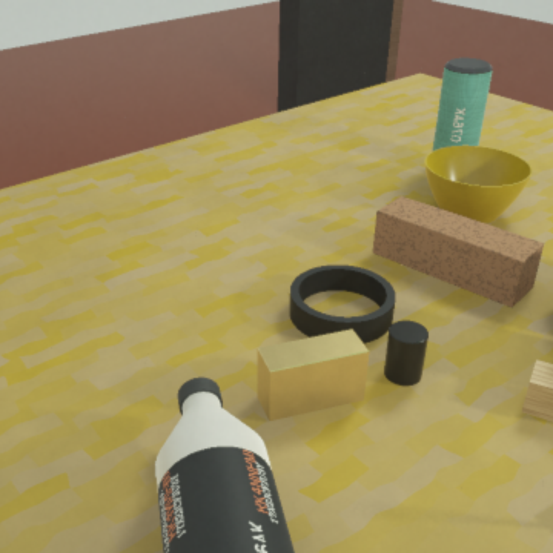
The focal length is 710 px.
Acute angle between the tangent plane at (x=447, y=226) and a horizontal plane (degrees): 2°
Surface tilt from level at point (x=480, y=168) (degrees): 67°
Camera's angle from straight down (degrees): 58°
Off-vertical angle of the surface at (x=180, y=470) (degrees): 52°
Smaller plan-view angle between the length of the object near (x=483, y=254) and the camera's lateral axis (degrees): 40°
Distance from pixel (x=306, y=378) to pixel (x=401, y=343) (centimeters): 8.0 cm
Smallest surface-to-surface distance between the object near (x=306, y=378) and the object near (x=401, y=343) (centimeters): 2.8 cm
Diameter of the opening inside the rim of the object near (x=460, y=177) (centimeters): 10.7 cm
